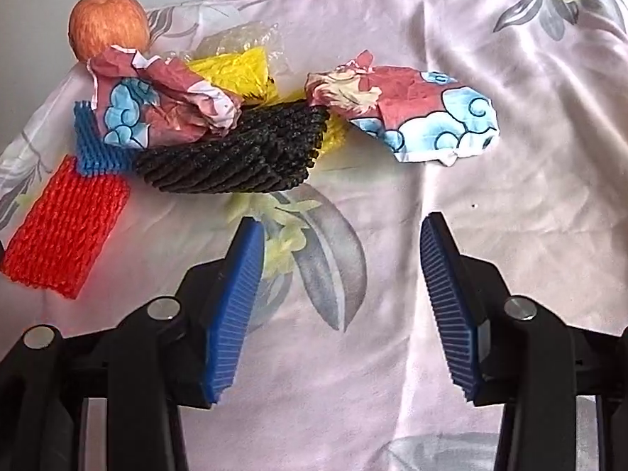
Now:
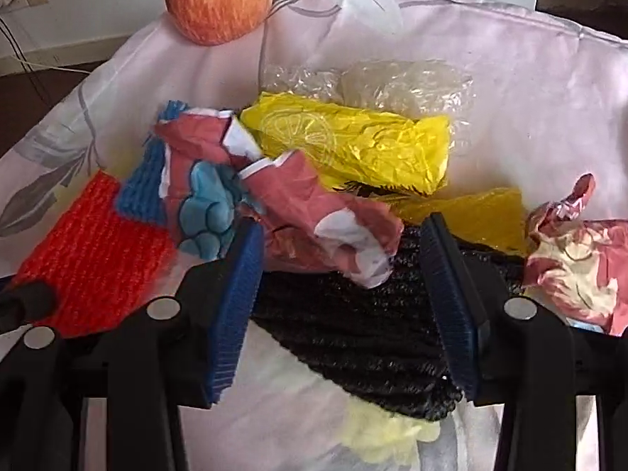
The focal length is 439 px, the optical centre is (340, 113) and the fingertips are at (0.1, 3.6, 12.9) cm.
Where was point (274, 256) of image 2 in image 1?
[166, 130]
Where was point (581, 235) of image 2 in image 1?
[344, 70]
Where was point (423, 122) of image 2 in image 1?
[247, 52]
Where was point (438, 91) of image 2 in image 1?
[255, 36]
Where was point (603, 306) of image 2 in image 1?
[367, 100]
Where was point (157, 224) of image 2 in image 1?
[115, 173]
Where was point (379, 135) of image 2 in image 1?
[221, 66]
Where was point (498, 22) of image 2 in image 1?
out of view
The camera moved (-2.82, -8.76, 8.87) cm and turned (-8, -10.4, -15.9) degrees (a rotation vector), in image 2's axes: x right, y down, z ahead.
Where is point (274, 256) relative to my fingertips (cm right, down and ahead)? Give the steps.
In image 1: (166, 130)
Lens distortion: small
With the camera's turn undone = (166, 130) rotated by (8, 10.4, 15.9) degrees = (261, 34)
Shift in y = 34 - 256 = -222 px
Pixels from centre = 34 - 113 = -79 px
Depth = (focal length * move down - pixels from centre * move ahead) / shift = (439 * (-8.76) - (-79) * 8.87) / (-222) = (-3845.64 - (-700.73)) / (-222) = -3144.91 / (-222) = 14.2 cm
Right of the camera ~ -2.3 cm
Down from the camera ~ 4.8 cm
From the fingertips = (right, down, depth) - fingertips = (-2.3, 4.8, 14.2) - (0.1, 3.6, 12.9) = (-2.4, 1.2, 1.3) cm
Is that point where the fingertips would close? maybe
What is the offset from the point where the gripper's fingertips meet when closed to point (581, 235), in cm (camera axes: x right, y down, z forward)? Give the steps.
In image 1: (344, 70)
Lens distortion: too large to triangulate
Depth by eye ~ 12.8 cm
Right of the camera ~ 8.1 cm
Down from the camera ~ 4.1 cm
From the fingertips = (right, down, depth) - fingertips = (8.1, 4.1, 12.8) - (0.1, 3.6, 12.9) = (8.0, 0.5, -0.1) cm
Is that point where the fingertips would close? no
